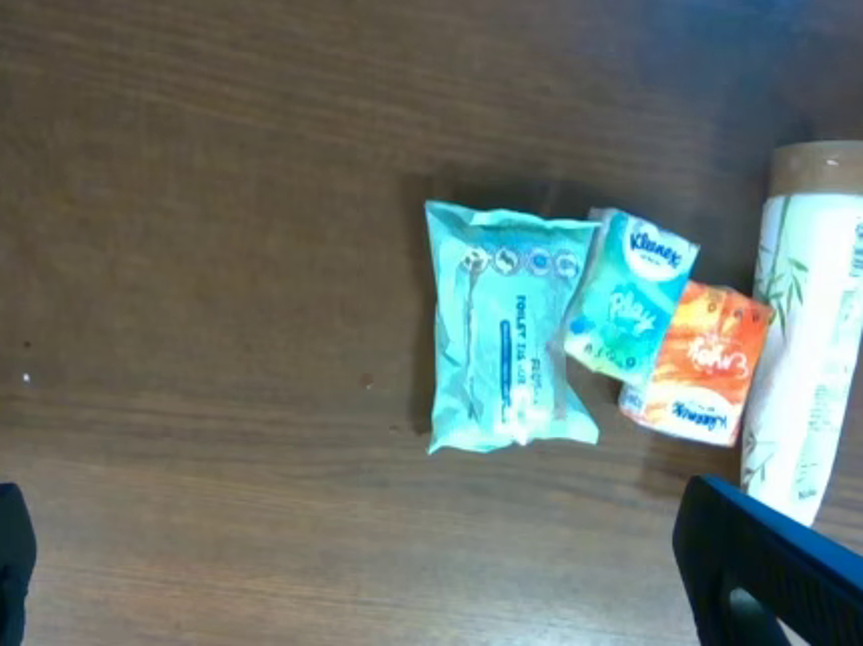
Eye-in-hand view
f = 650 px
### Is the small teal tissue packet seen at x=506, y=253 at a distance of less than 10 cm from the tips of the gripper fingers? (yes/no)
No

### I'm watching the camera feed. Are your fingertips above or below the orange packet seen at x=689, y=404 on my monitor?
Below

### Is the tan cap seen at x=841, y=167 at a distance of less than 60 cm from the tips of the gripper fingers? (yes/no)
Yes

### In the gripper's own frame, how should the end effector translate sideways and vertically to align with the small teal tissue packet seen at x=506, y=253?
6.9 cm right / 4.8 cm down

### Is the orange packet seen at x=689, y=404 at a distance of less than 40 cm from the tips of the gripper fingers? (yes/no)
Yes

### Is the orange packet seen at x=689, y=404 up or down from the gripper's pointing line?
Down

